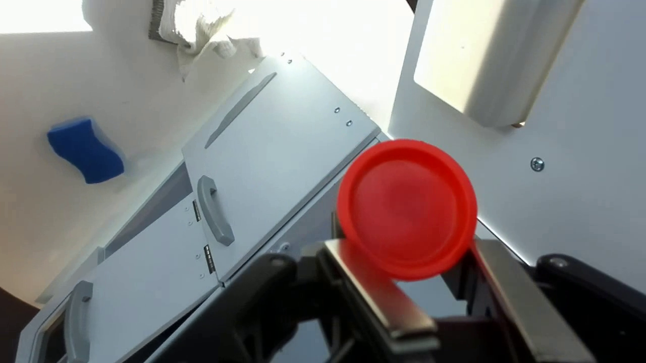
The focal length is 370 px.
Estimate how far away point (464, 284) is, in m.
0.123
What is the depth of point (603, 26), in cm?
19.6
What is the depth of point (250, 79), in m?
0.607
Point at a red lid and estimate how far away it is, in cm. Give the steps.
Position in the image: (407, 208)
Edges: (356, 159), (462, 254)
Size in the image = √((462 - 356)² + (254 - 159)²) = 142 px
Physical size ≈ 4.6 cm
Depth = focal length · physical size / size in the image = 370 · 4.6 / 142 = 12.0 cm
